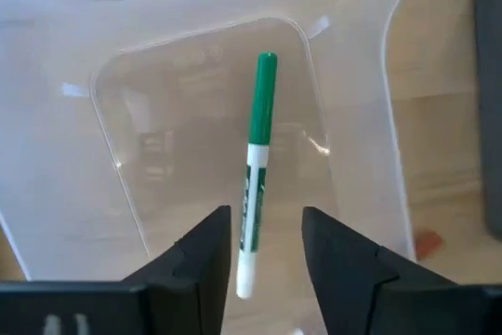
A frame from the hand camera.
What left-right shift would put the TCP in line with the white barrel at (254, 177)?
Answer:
0.5 centimeters to the left.
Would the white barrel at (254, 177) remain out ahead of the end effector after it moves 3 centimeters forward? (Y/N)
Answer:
Y.
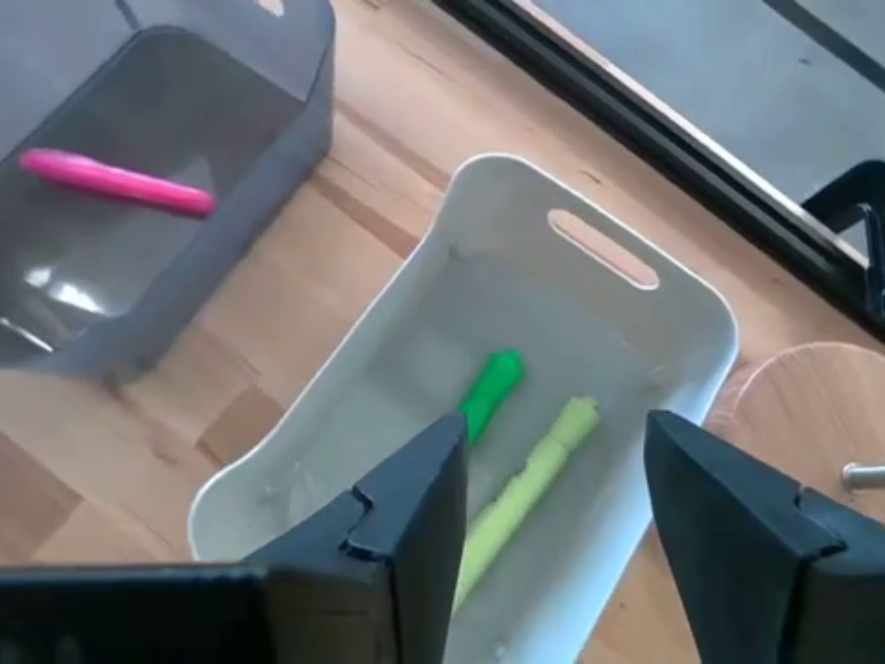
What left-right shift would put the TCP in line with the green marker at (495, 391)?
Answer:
1.7 centimeters to the left.
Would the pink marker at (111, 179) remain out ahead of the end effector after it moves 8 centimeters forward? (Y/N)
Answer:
Y.
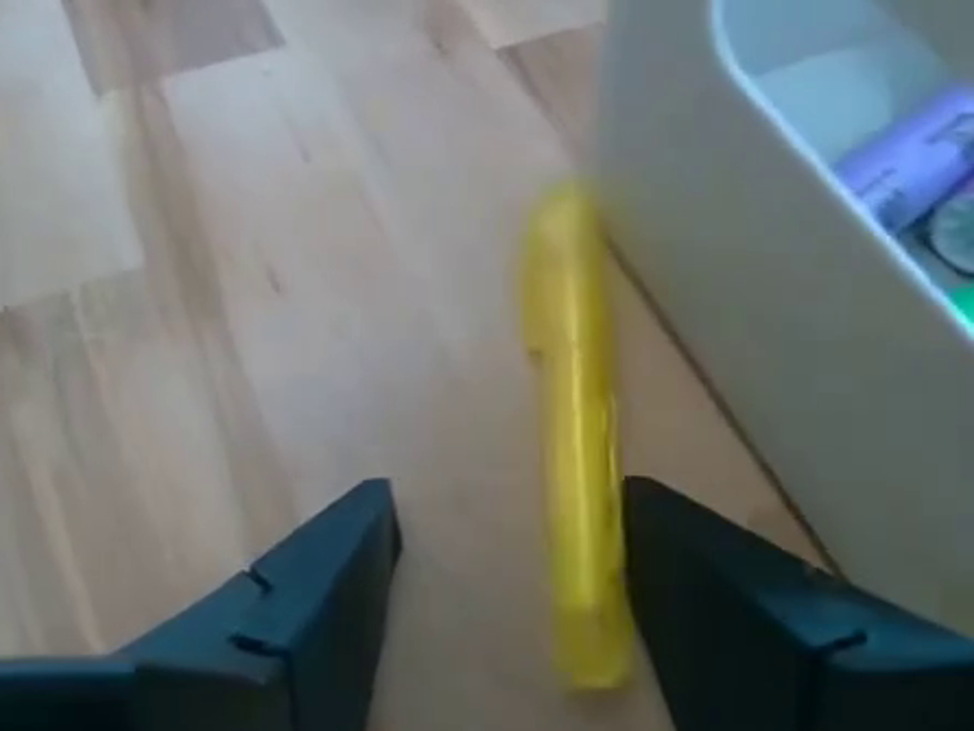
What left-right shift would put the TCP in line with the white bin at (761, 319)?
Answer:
3.4 centimeters to the right.
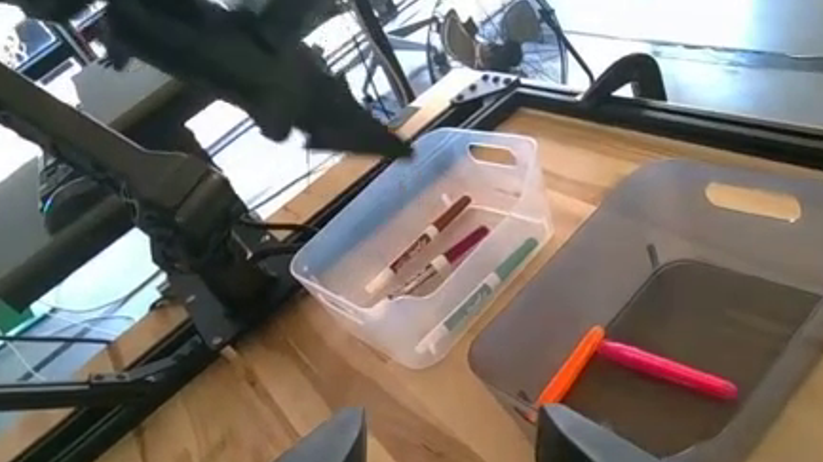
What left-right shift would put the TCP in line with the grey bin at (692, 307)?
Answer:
18.3 centimeters to the right.
